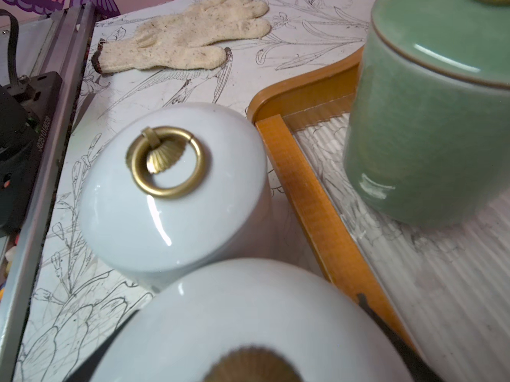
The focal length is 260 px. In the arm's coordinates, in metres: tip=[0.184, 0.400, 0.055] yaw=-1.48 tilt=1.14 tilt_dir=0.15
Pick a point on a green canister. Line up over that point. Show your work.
Green canister: at (492, 58)
Going straight down, the gripper lands at: (264, 344)
Error right in the picture ≈ 0.076 m
Error up in the picture ≈ 0.052 m
Picture right, in the arm's axes = (cos(yaw), sin(yaw)) = (cos(-1.48), sin(-1.48)) = (0.091, -0.996)
Picture up, in the arm's axes = (-sin(yaw), cos(yaw)) = (0.996, 0.091)
Move = error right × picture right + error up × picture up = 0.076 × (0.091, -0.996) + 0.052 × (0.996, 0.091) = (0.059, -0.071) m
Target = tip + move = (0.184, 0.400) + (0.059, -0.071) = (0.243, 0.329) m
Length of the move = √(0.059² + (-0.071)²) = 0.092 m
Lined up to begin with (within 0.02 m)? 0.092 ≥ 0.02, so no
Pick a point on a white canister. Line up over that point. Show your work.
White canister: at (154, 232)
Going straight down, the gripper lands at: (264, 344)
Error right in the picture ≈ -0.026 m
Error up in the picture ≈ 0.018 m
Picture right, in the arm's axes = (cos(yaw), sin(yaw)) = (cos(-1.48), sin(-1.48)) = (0.091, -0.996)
Picture up, in the arm's axes = (-sin(yaw), cos(yaw)) = (0.996, 0.091)
Move = error right × picture right + error up × picture up = -0.026 × (0.091, -0.996) + 0.018 × (0.996, 0.091) = (0.016, 0.028) m
Target = tip + move = (0.184, 0.400) + (0.016, 0.028) = (0.200, 0.428) m
Length of the move = √(0.016² + 0.028²) = 0.032 m
Lined up to begin with (within 0.02 m)? 0.032 ≥ 0.02, so no
